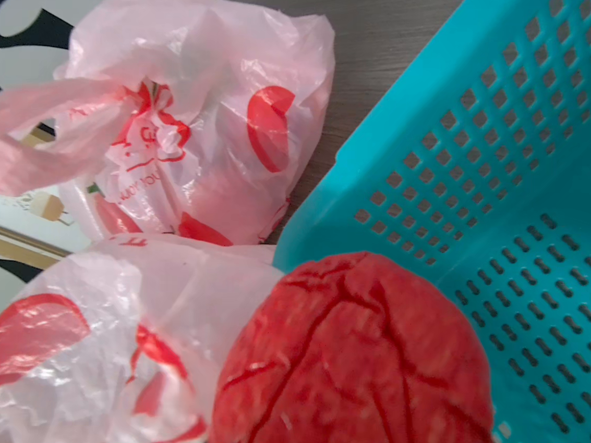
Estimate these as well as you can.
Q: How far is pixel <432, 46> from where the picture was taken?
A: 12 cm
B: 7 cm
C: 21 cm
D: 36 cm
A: A
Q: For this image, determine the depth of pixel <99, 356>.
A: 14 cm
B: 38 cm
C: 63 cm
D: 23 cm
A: A
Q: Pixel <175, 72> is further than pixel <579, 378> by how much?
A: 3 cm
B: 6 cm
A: B
